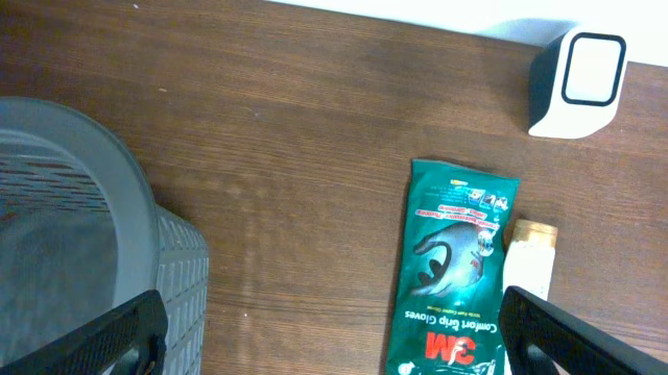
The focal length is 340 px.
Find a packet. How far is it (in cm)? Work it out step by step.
Position in the image: (446, 342)
Endpoints: (401, 266), (501, 274)
Span in the image = √((501 - 401)² + (274 - 266)²) = 100 px
Actual span ≈ 12.7 cm
Depth = focal length · actual span / span in the image = 340 · 12.7 / 100 = 43.2 cm
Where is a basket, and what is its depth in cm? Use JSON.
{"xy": [96, 246], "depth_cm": 39.7}
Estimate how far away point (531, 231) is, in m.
0.416
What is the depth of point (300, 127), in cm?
45.6
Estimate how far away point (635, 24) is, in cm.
43.9
